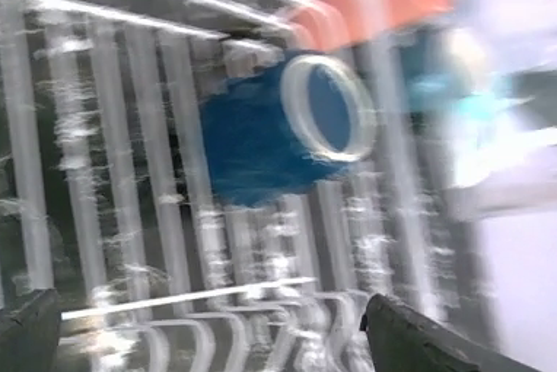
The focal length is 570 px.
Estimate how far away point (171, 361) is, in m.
0.374
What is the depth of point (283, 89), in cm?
34.0
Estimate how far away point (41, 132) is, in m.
0.340
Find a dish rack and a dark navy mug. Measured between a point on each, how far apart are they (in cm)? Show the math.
Dish rack: at (47, 57), depth ≈ 35.2 cm
Dark navy mug: at (286, 127), depth ≈ 34.0 cm
Gap across the image ≈ 15.4 cm
Depth gap = 35.2 − 34.0 = 1.2 cm
Straight-line distance = √(gap across the image² + depth gap²) = √(15.4² + 1.2²) = 15.4 cm
